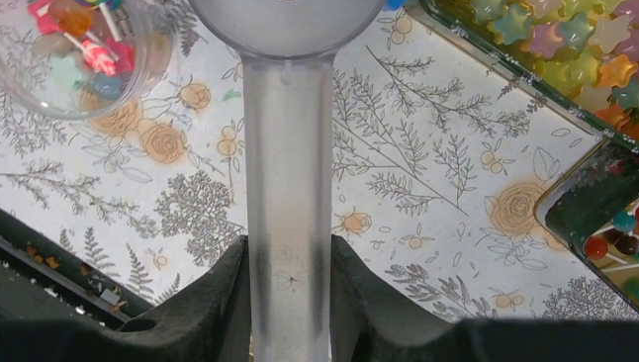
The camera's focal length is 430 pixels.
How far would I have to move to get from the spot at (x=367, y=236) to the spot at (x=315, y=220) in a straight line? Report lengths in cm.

20.1 centimetres

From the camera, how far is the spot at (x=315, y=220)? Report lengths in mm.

119 millimetres

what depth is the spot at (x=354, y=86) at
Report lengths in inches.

10.9 inches

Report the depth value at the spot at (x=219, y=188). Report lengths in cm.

29.5 centimetres

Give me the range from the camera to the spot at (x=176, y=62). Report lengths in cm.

26.6 centimetres

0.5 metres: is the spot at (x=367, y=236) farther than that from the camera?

nope

